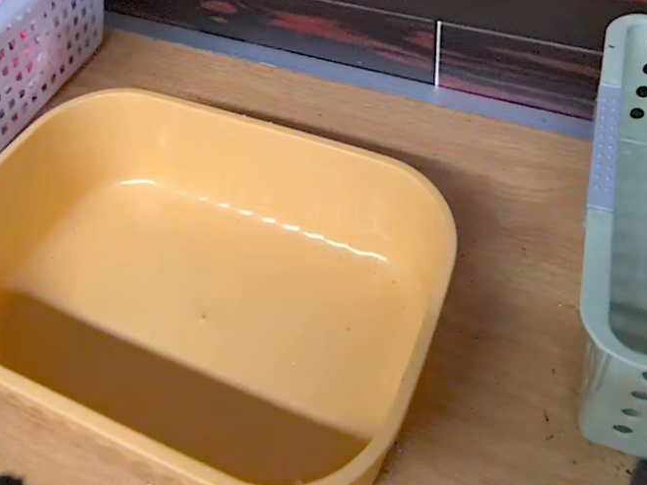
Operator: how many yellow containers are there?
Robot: just one
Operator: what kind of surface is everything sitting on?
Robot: a light brown wood-look surface
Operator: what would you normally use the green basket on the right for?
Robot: it's normally used for storing or carrying small items.
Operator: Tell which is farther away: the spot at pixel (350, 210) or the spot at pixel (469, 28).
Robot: the spot at pixel (469, 28)
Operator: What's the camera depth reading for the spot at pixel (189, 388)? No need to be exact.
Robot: around 34 cm
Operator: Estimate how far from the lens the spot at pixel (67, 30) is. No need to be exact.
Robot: around 45 cm
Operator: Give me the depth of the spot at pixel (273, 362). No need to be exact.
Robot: around 34 cm
